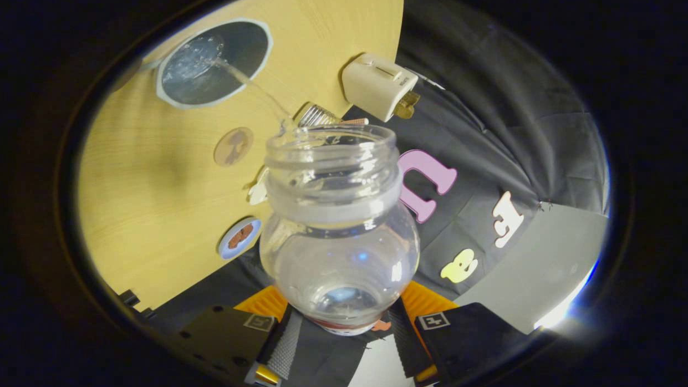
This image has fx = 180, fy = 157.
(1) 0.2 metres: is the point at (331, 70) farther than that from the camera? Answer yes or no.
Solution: Yes.
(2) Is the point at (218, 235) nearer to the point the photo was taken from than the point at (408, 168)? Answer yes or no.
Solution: Yes.
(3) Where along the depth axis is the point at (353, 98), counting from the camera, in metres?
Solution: 0.498
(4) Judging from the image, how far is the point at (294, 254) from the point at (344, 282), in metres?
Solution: 0.026
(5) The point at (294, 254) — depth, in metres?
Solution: 0.074
